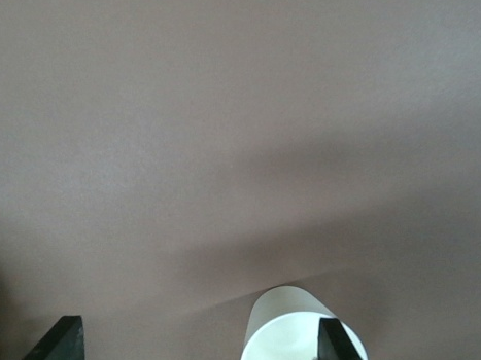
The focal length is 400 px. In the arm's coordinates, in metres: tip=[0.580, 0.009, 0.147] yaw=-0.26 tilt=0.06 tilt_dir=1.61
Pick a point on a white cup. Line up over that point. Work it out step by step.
White cup: pixel (276, 337)
Going straight down, the gripper lands at: (216, 261)
Error right in the image ≈ 0.047 m
Error up in the image ≈ -0.062 m
Image right, in the arm's axes = (cos(yaw), sin(yaw)) = (cos(-0.26), sin(-0.26)) = (0.966, -0.257)
Image up, in the arm's axes = (-sin(yaw), cos(yaw)) = (0.257, 0.966)
Move = error right × image right + error up × image up = 0.047 × (0.966, -0.257) + (-0.062) × (0.257, 0.966) = (0.029, -0.072) m
Target = tip + move = (0.580, 0.009) + (0.029, -0.072) = (0.609, -0.063) m
Length of the move = √(0.029² + (-0.072)²) = 0.078 m
Lined up before the move (within 0.02 m)? 0.078 ≥ 0.02, so no
